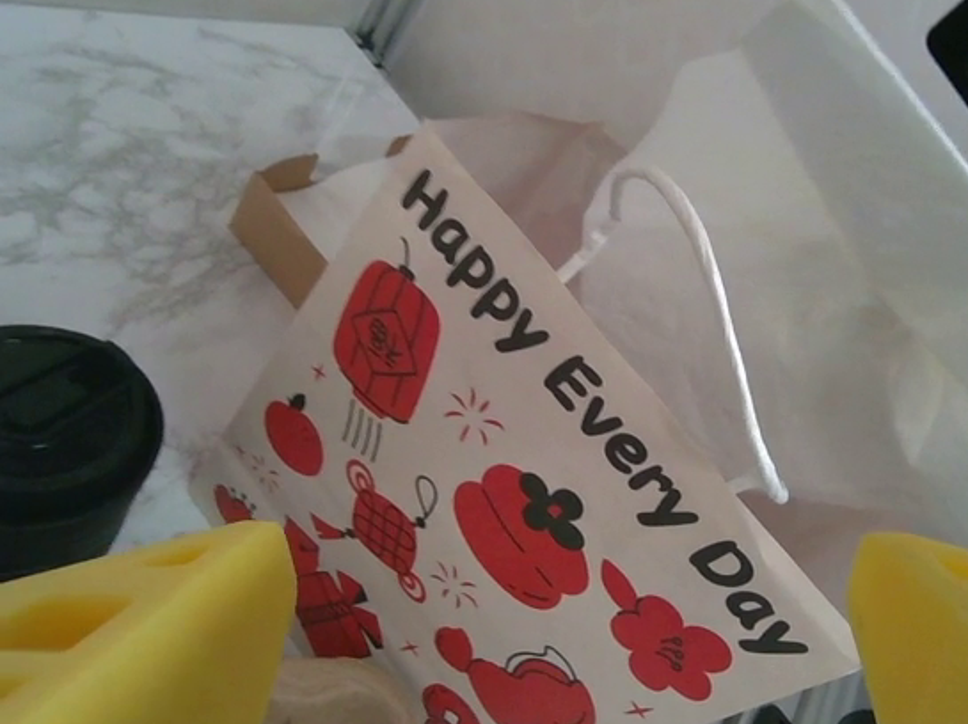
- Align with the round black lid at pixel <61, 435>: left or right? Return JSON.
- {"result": "left"}
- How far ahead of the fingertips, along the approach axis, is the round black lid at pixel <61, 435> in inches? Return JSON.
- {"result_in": 5}
